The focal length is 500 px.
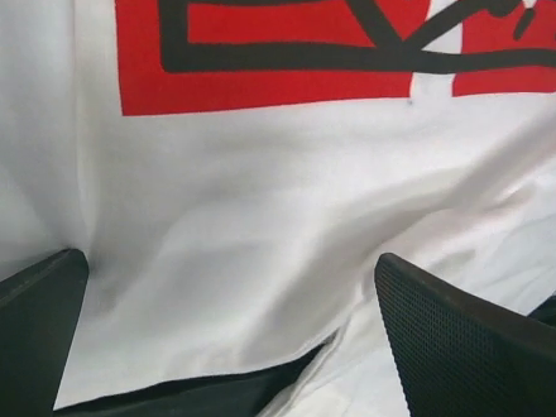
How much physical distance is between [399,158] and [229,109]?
82mm

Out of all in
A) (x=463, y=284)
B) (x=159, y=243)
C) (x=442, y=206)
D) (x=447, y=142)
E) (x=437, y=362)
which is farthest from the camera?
(x=463, y=284)

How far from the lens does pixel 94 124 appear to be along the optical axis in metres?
0.13

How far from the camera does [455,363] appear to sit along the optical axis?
10.0 centimetres

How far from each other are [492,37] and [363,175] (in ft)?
0.22

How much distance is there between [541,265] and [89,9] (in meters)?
0.30

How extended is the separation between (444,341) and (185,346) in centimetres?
11.3

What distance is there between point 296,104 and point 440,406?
0.09 meters

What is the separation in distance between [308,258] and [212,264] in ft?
0.14

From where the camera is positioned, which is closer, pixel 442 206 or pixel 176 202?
pixel 176 202

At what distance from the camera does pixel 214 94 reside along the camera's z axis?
13.9 centimetres

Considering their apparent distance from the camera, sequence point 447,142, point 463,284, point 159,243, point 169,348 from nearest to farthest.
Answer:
point 159,243, point 169,348, point 447,142, point 463,284

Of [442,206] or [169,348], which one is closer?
[169,348]

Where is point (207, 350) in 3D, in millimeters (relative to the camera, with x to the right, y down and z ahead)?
(-28, 57, 197)

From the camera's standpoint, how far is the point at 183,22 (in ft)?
0.41

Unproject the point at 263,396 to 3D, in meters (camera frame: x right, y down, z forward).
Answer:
(-0.007, 0.093, 0.247)

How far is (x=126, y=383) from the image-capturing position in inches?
7.31

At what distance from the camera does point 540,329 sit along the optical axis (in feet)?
0.31

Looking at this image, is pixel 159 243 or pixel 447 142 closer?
pixel 159 243

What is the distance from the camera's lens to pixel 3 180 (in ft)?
0.40

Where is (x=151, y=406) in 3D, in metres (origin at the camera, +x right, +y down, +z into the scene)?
(-0.054, 0.084, 0.205)

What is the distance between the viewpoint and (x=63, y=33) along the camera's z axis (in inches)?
4.41

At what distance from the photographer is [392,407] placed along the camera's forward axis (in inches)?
12.73
